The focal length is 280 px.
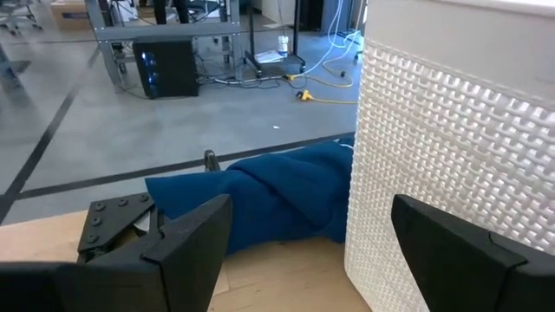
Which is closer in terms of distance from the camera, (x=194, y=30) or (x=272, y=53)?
(x=194, y=30)

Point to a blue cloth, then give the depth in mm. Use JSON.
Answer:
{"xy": [277, 194], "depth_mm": 240}

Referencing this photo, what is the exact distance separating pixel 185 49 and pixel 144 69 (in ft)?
1.265

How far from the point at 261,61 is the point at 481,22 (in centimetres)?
298.1

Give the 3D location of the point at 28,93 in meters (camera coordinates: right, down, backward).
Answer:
(-2.251, -0.586, -2.481)

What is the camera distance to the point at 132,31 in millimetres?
2306

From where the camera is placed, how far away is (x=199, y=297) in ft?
0.255

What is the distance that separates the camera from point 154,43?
2263mm

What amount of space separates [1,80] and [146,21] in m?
1.424

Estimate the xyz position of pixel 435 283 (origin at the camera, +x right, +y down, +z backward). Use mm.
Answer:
(44, 35, -79)

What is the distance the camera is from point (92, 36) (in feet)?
12.847

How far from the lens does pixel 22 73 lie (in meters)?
2.842

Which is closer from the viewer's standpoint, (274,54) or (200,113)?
(200,113)

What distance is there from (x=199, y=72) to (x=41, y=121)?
1382mm

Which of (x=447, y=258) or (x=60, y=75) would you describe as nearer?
(x=447, y=258)

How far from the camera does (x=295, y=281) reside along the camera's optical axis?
9.16 inches

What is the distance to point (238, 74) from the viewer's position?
2873 mm

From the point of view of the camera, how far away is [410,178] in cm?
15.2
